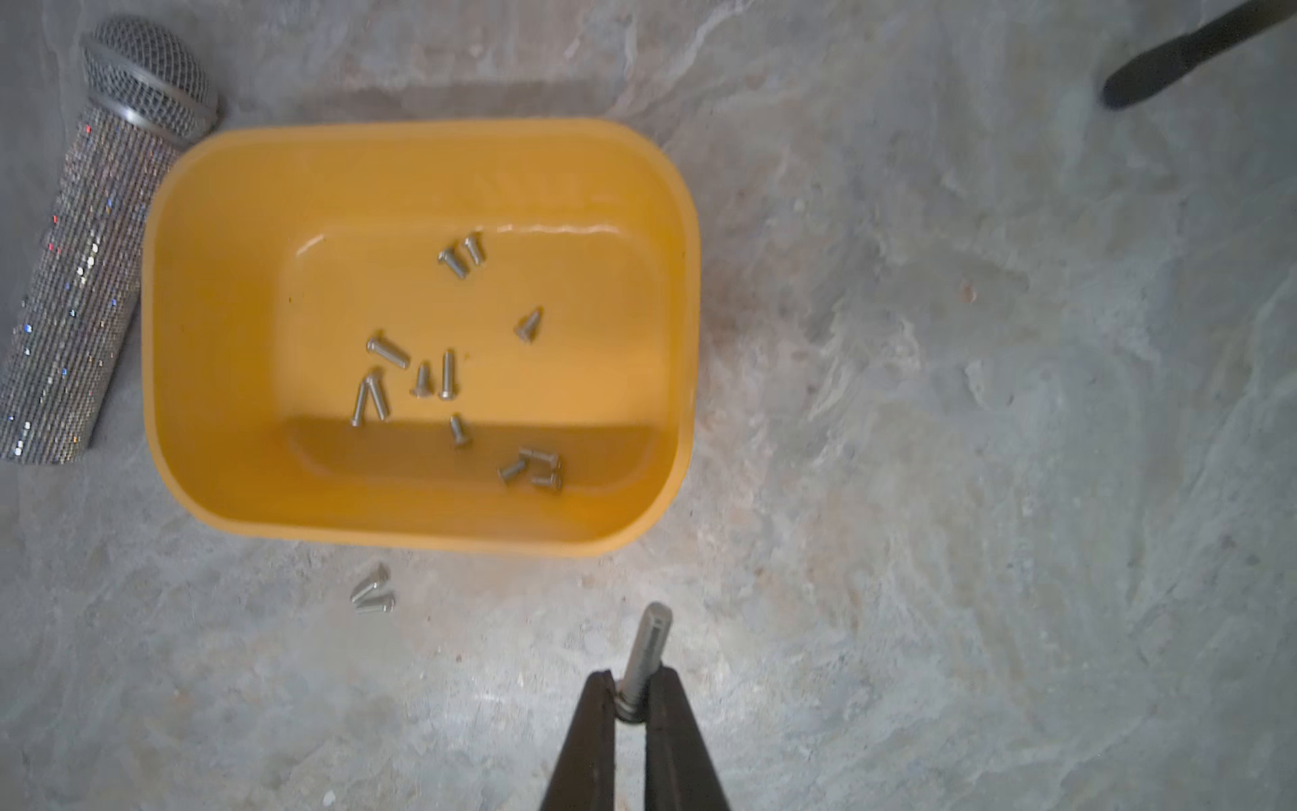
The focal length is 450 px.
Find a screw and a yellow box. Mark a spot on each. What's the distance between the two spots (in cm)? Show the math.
Screw: at (655, 623), depth ≈ 9.0 cm
Yellow box: at (304, 224), depth ≈ 25.2 cm
Offset in the image plane ≈ 23.3 cm
Depth offset = 25.2 - 9.0 = 16.2 cm
Total distance = √(offset in the image plane² + depth offset²) = √(23.3² + 16.2²) = 28.4 cm
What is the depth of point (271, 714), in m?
0.28
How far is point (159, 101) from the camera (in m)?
0.24
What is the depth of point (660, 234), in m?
0.23
